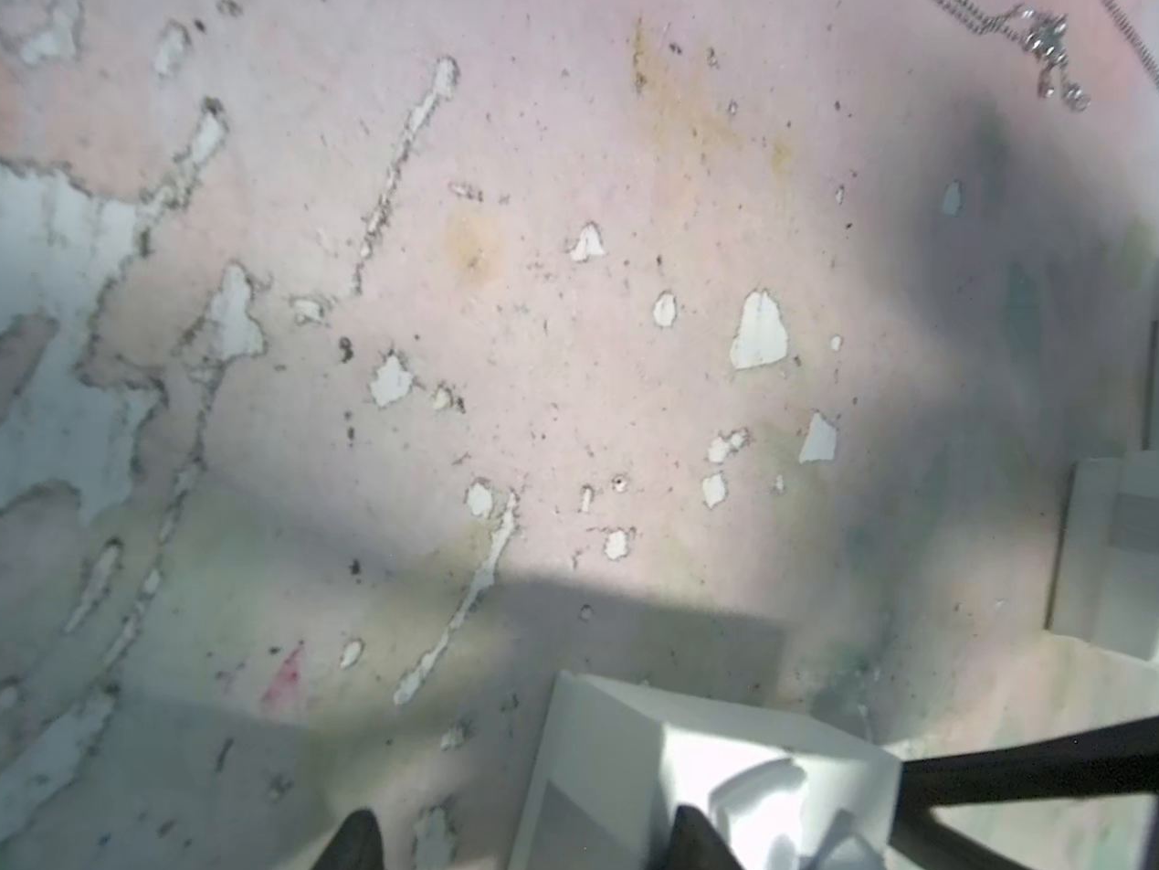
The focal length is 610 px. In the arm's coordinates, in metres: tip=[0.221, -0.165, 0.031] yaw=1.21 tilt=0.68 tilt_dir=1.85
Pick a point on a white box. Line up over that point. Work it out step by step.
White box: at (637, 755)
Going straight down, the gripper lands at: (467, 760)
Offset right in the image ≈ 0.018 m
Offset up in the image ≈ 0.006 m
Image right, in the arm's axes = (cos(yaw), sin(yaw)) = (cos(1.21), sin(1.21)) = (0.353, 0.936)
Image up, in the arm's axes = (-sin(yaw), cos(yaw)) = (-0.936, 0.353)
Move = offset right × image right + offset up × image up = 0.018 × (0.353, 0.936) + 0.006 × (-0.936, 0.353) = (0.001, 0.019) m
New position = tip + move = (0.221, -0.165) + (0.001, 0.019) = (0.222, -0.146) m
Distance to move = √(0.001² + 0.019²) = 0.019 m
Lined up before the move (within 0.02 m)? 0.019 < 0.02, so yes
